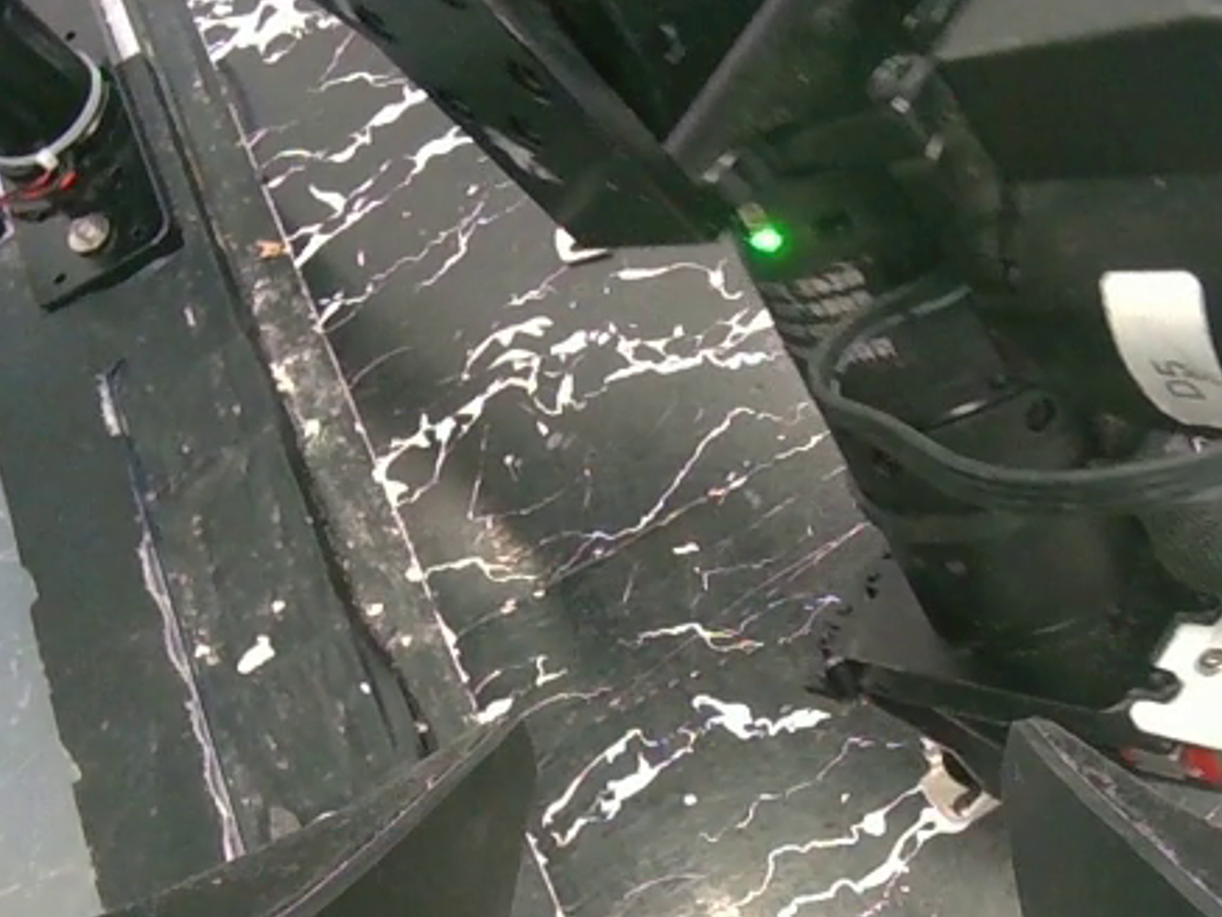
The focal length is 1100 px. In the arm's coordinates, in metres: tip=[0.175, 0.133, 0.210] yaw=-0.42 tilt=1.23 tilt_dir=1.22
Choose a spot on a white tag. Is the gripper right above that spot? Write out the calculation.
White tag: at (1156, 311)
Going straight down, the gripper lands at: (895, 894)
Error right in the picture ≈ 0.053 m
Error up in the picture ≈ 0.046 m
Picture right, in the arm's axes = (cos(yaw), sin(yaw)) = (cos(-0.42), sin(-0.42)) = (0.913, -0.408)
Picture up, in the arm's axes = (-sin(yaw), cos(yaw)) = (0.408, 0.913)
Move = error right × picture right + error up × picture up = 0.053 × (0.913, -0.408) + 0.046 × (0.408, 0.913) = (0.067, 0.020) m
Target = tip + move = (0.175, 0.133) + (0.067, 0.020) = (0.242, 0.153) m
Length of the move = √(0.067² + 0.020²) = 0.070 m
Lined up (within 0.02 m)? 0.070 ≥ 0.02, so no
